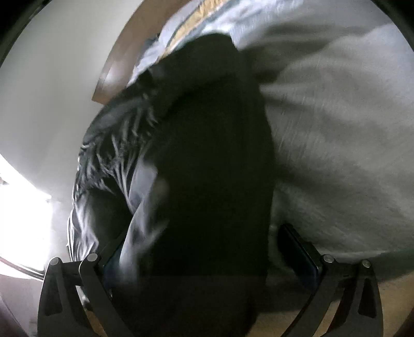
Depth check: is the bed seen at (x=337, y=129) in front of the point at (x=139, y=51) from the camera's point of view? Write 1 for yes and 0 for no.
1
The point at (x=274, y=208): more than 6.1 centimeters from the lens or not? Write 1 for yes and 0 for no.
1
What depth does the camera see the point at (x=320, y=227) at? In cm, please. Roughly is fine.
Approximately 7 centimeters.
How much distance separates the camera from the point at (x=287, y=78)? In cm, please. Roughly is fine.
Somewhere near 11 centimeters.
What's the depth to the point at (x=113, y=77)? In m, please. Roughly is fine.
Maybe 1.23 meters.
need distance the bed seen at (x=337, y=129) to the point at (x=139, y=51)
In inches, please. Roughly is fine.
Around 65 inches.
